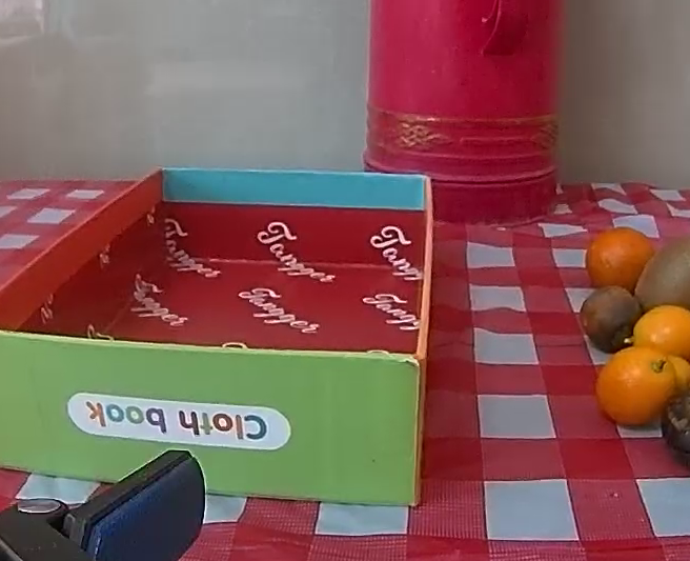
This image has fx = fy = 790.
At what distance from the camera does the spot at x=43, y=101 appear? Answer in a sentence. That's 71.0 centimeters.
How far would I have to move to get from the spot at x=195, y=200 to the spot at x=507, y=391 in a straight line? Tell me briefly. approx 23.1 centimeters
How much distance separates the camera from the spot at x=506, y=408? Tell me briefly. Estimated at 31.5 centimeters.
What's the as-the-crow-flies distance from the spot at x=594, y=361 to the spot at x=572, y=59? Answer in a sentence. They're about 37.9 centimeters apart.
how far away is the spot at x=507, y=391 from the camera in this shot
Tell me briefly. Somewhere near 33.1 centimeters.
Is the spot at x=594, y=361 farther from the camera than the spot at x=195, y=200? no
